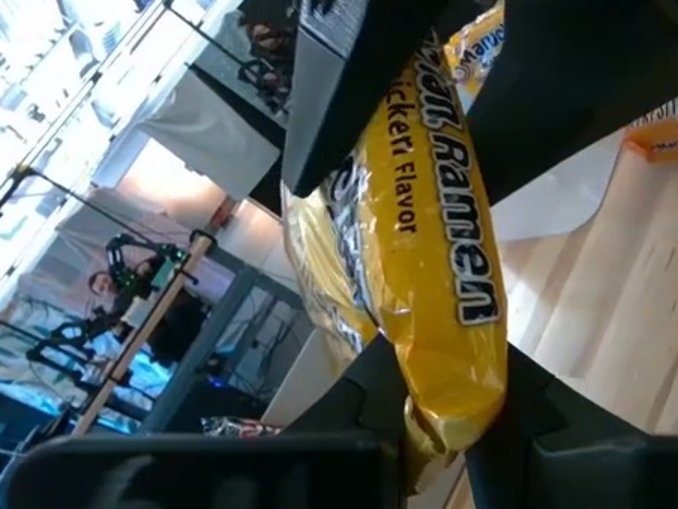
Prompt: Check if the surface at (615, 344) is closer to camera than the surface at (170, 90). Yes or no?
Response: Yes

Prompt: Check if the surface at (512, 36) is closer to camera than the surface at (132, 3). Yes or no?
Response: Yes

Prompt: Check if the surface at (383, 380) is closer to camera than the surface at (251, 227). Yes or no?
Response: Yes

